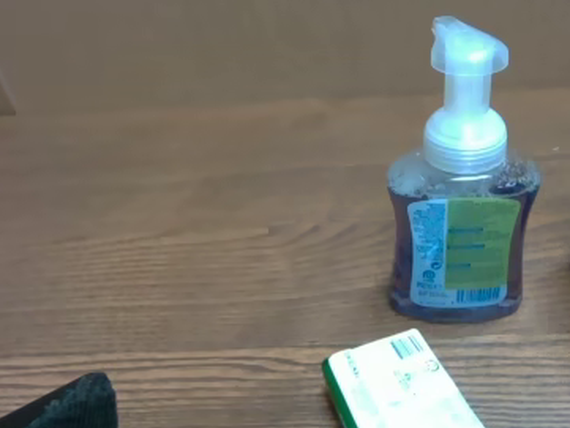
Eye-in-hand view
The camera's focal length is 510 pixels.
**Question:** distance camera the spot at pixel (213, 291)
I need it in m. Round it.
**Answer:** 0.36

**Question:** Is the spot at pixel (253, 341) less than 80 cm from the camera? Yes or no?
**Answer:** Yes.

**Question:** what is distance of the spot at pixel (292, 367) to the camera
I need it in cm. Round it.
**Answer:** 30

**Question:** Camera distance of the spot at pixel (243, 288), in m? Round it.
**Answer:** 0.36

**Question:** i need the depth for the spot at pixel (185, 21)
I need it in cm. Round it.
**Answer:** 57

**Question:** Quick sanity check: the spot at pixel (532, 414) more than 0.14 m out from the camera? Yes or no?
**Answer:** Yes.

